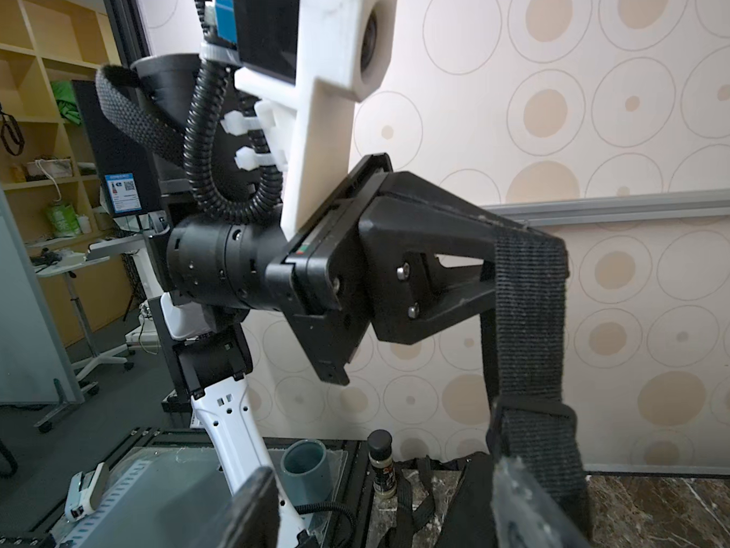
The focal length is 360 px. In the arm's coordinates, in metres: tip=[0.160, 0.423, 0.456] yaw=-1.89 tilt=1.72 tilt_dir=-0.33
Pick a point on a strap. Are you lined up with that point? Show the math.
Strap: at (397, 540)
Where the gripper would land, going straight down: below the picture
Offset right in the picture ≈ 0.002 m
Offset up in the picture ≈ -0.023 m (measured in the arm's xy plane; from this camera angle, the point appears above the landing spot)
Picture right, in the arm's axes = (cos(yaw), sin(yaw)) = (cos(-1.89), sin(-1.89)) = (-0.314, -0.949)
Picture up, in the arm's axes = (-sin(yaw), cos(yaw)) = (0.949, -0.314)
Move = offset right × picture right + offset up × picture up = 0.002 × (-0.314, -0.949) + (-0.023) × (0.949, -0.314) = (-0.022, 0.005) m
Goal = tip + move = (0.160, 0.423) + (-0.022, 0.005) = (0.138, 0.428) m
Distance to move = √((-0.022)² + 0.005²) = 0.023 m
Lined up (within 0.02 m)? 0.023 ≥ 0.02, so no
